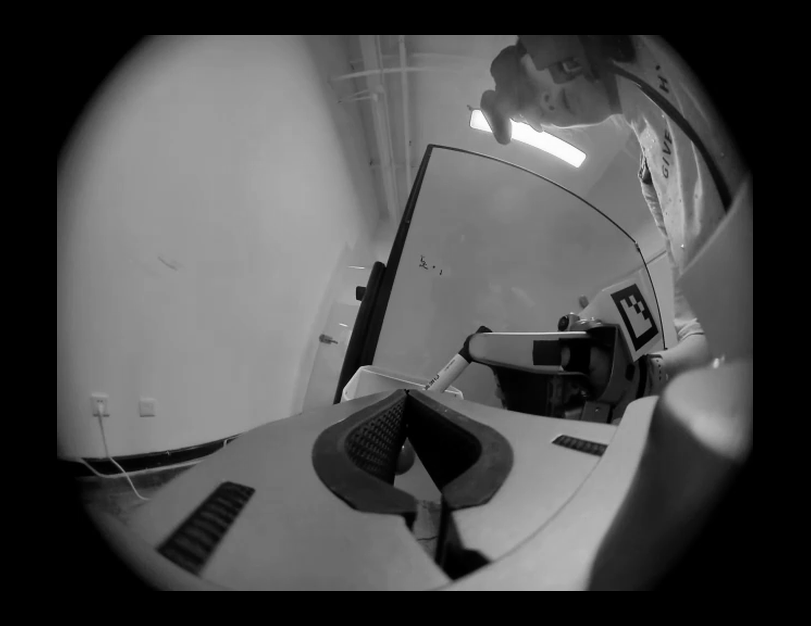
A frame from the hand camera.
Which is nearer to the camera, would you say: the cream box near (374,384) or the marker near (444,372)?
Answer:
The marker
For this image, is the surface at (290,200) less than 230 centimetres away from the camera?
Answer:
Yes
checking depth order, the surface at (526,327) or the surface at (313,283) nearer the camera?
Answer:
The surface at (526,327)
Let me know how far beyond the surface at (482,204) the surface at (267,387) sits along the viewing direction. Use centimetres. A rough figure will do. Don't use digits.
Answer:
Seventy-nine centimetres
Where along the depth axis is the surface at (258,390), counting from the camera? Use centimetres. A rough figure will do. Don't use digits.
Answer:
One hundred four centimetres
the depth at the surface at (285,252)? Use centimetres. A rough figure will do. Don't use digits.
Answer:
One hundred eighteen centimetres
